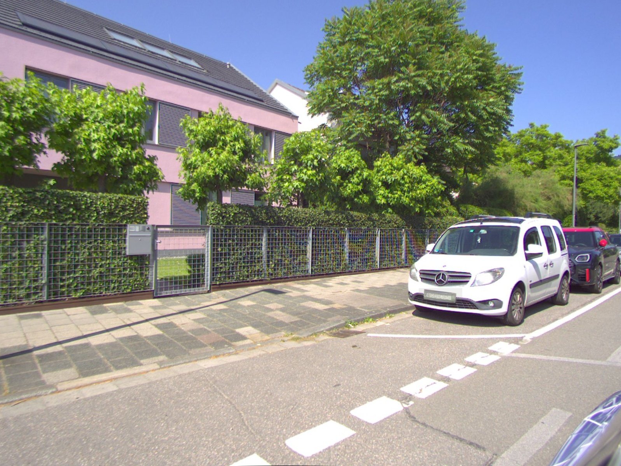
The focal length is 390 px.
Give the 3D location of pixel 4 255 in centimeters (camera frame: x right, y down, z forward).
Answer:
(-471, 33, 566)

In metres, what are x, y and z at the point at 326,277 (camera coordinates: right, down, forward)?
(0.41, 1.15, 10.35)

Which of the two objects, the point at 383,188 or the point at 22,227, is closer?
the point at 22,227

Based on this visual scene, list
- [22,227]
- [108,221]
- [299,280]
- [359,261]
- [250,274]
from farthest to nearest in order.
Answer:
[359,261] → [299,280] → [250,274] → [108,221] → [22,227]

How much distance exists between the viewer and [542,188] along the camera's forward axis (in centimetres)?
2154

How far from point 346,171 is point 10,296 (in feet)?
28.5

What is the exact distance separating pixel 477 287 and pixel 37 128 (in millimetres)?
7728

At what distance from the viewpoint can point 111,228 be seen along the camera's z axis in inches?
263

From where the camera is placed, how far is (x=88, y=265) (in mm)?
6459

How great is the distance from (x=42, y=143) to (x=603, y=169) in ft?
104

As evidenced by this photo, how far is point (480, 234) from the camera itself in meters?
7.52

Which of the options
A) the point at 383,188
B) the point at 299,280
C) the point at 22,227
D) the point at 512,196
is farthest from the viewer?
the point at 512,196

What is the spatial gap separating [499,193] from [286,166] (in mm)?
14923

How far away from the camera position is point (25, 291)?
5827 mm

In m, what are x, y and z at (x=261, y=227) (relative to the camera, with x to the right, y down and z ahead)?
(-1.15, -0.12, 9.00)

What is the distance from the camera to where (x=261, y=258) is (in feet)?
29.9

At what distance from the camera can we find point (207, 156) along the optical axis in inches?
323

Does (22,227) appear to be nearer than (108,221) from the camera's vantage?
Yes

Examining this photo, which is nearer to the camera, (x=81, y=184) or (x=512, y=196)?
(x=81, y=184)

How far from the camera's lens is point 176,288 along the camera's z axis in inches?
327

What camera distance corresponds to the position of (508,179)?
21.3m

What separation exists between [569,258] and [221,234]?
7.37 m

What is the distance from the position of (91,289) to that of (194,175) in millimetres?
2953
